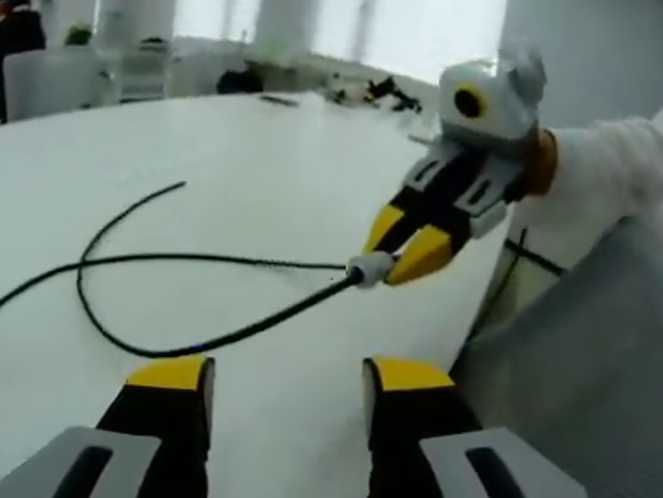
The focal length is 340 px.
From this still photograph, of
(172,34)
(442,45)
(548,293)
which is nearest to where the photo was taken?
(548,293)

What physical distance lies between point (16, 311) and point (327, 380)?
334 millimetres

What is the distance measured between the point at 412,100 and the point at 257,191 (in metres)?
1.606

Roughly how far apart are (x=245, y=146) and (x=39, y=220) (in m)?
0.530

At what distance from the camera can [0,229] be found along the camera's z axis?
1.030 feet

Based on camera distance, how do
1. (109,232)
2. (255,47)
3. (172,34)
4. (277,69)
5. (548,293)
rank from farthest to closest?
(172,34), (255,47), (277,69), (109,232), (548,293)

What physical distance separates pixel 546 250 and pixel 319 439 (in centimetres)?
271.5

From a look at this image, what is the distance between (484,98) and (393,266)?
0.133 metres

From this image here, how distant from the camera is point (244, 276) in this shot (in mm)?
403

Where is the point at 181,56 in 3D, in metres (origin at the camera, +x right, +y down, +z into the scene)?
(-1.358, -1.767, 2.549)

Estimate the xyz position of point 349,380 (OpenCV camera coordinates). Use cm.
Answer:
(2.0, 12.8, 31.3)

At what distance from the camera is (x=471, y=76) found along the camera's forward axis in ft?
0.663

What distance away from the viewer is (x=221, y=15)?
2936 mm

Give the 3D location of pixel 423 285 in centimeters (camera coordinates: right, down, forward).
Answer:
(13.1, 5.4, 46.9)

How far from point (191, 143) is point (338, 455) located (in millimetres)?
734

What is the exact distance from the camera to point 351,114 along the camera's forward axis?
1.439m

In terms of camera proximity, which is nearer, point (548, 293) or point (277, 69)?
point (548, 293)

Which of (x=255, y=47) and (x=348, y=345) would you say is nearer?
(x=348, y=345)

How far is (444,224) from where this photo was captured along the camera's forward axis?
0.223m

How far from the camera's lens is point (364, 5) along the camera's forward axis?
2.224 m

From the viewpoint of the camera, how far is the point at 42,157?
0.513 meters

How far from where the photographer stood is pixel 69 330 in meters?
0.255

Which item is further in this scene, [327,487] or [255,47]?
[255,47]
